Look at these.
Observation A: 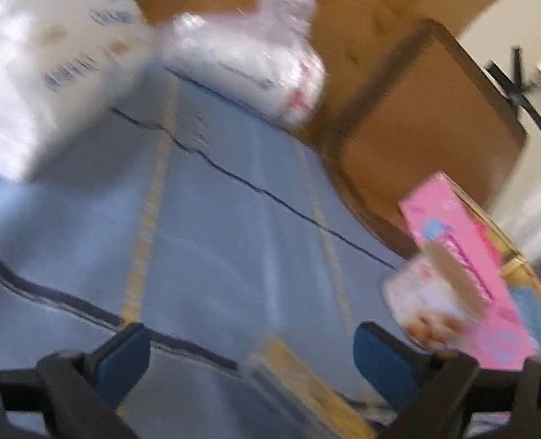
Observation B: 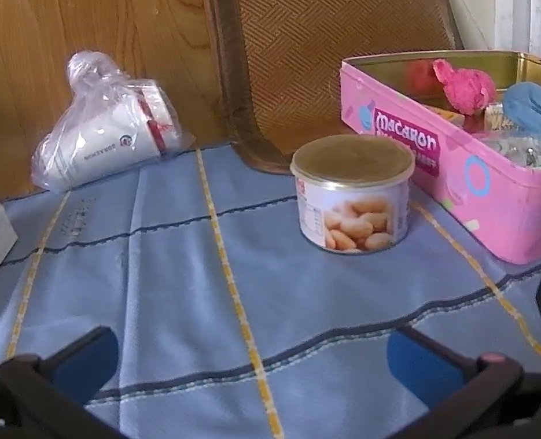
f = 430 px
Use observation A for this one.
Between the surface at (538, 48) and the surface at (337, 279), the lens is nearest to the surface at (337, 279).
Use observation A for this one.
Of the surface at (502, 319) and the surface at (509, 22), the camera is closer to the surface at (502, 319).
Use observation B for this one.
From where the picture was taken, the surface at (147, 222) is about 356 millimetres away.
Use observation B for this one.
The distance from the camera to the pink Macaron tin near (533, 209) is 232 millimetres.
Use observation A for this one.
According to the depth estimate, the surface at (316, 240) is 338 millimetres from the camera.
